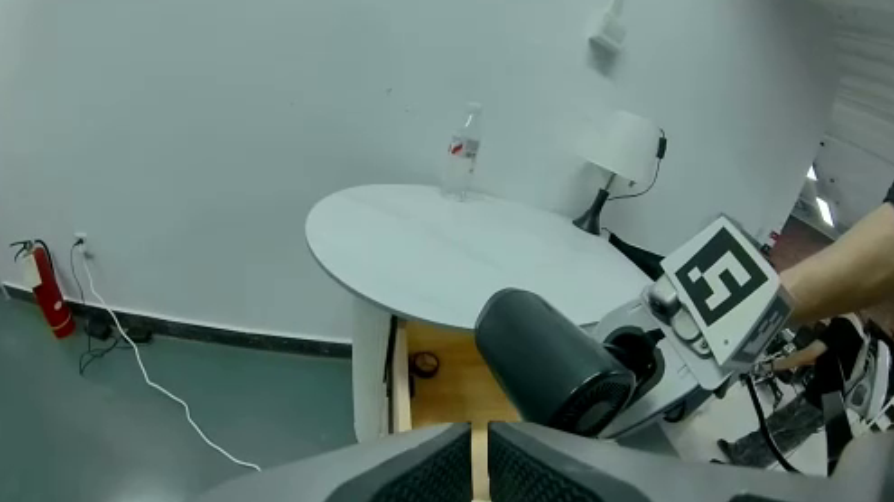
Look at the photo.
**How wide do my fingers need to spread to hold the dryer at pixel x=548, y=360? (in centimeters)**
6.7 centimeters

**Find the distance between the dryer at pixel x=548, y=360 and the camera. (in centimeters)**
Estimated at 16.1 centimeters.

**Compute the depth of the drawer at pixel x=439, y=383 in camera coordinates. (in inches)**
19.5 inches or so.

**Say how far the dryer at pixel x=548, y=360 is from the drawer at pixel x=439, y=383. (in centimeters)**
About 37.4 centimeters.

